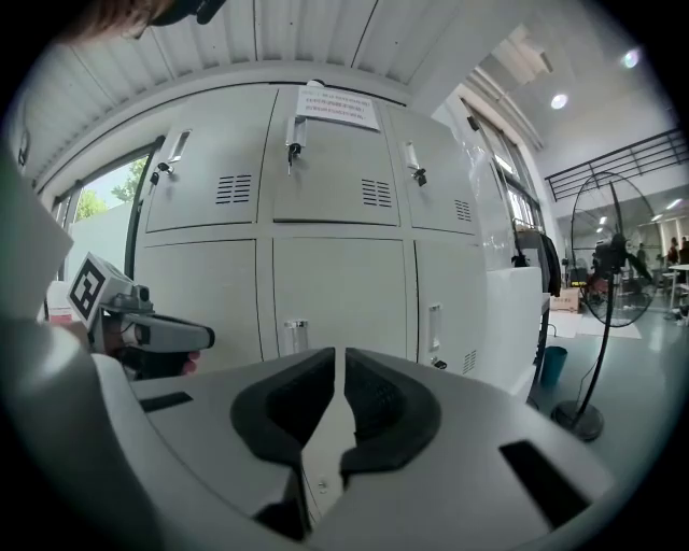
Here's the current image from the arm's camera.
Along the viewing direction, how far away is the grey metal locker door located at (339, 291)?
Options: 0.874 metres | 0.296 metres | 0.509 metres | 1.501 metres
0.296 metres

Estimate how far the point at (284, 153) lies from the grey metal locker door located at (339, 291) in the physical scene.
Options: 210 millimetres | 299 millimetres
299 millimetres

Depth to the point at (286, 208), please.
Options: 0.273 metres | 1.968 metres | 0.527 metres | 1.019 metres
0.273 metres

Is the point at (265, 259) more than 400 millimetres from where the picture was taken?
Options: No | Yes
No

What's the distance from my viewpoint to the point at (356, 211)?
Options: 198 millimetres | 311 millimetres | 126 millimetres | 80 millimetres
311 millimetres

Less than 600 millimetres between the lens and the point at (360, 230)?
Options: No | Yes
Yes

